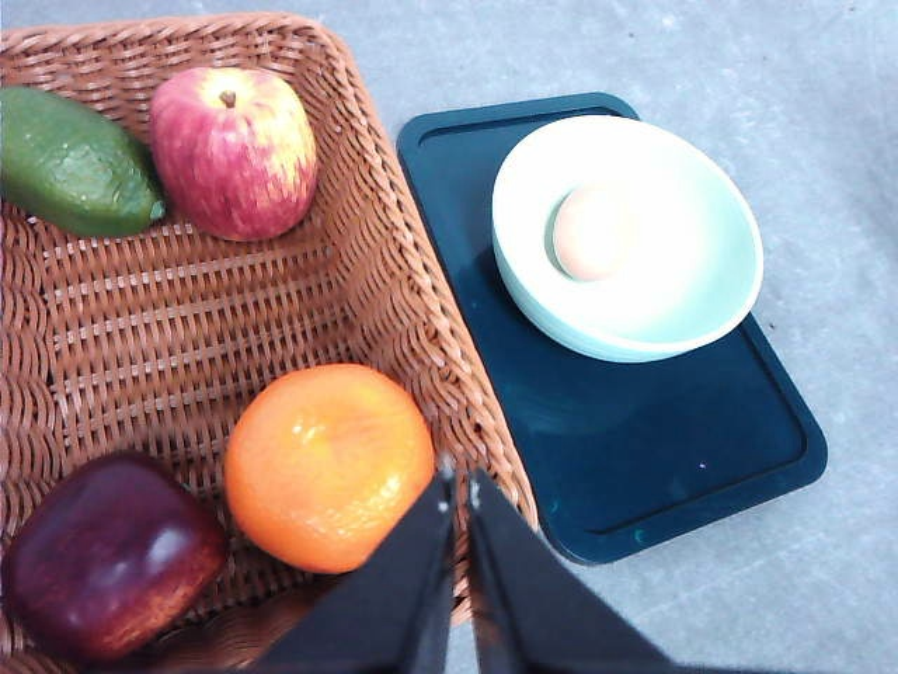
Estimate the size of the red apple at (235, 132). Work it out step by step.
Actual span ≈ 7.7 cm
Endpoints: (235, 68), (235, 240)
Span in pixels = 240 - 68 = 172 px
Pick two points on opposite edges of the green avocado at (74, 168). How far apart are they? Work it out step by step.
Actual span ≈ 5.2 cm
Endpoints: (50, 222), (100, 114)
Span in pixels = √((100 - 50)² + (222 - 114)²) = 119 px
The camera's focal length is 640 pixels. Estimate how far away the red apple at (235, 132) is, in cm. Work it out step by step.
Distance from the camera = focal length · actual span / span in pixels = 640 · 7.7 / 172 = 28.7 cm
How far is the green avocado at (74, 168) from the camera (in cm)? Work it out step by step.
Distance from the camera = focal length · actual span / span in pixels = 640 · 5.2 / 119 = 28.0 cm
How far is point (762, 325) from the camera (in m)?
0.383
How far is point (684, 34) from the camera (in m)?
0.489
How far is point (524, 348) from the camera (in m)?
0.341
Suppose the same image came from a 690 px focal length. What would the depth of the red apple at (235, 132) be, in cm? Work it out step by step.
Distance from the camera = focal length · actual span / span in pixels = 690 · 7.7 / 172 = 30.9 cm
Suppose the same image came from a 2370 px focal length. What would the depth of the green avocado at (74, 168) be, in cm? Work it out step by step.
Distance from the camera = focal length · actual span / span in pixels = 2370 · 5.2 / 119 = 103.6 cm
